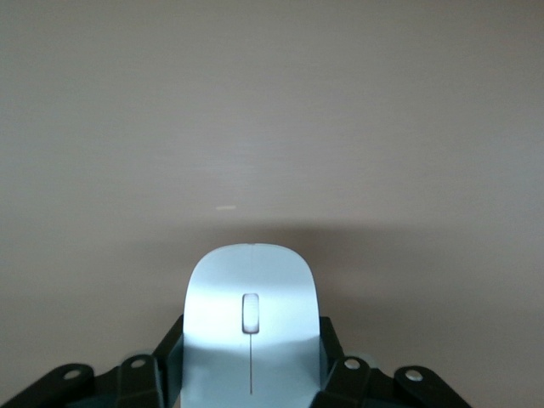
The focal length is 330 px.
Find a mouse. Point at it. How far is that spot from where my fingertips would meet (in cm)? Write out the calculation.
Where the fingertips would meet: at (253, 332), depth ≈ 16.4 cm
Mouse: at (252, 310), depth ≈ 14.3 cm
Forward = object depth − fingertip depth = 14.3 − 16.4 = -2.1 cm
Right of the fingertips ≈ 0.1 cm
Down from the fingertips ≈ -1.8 cm
Straight-line distance = √(forward² + right² + down²) = √((-2.1)² + 0.1² + (-1.8)²) = 2.8 cm
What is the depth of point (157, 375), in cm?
10.9
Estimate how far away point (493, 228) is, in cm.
23.2
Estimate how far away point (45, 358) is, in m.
0.236
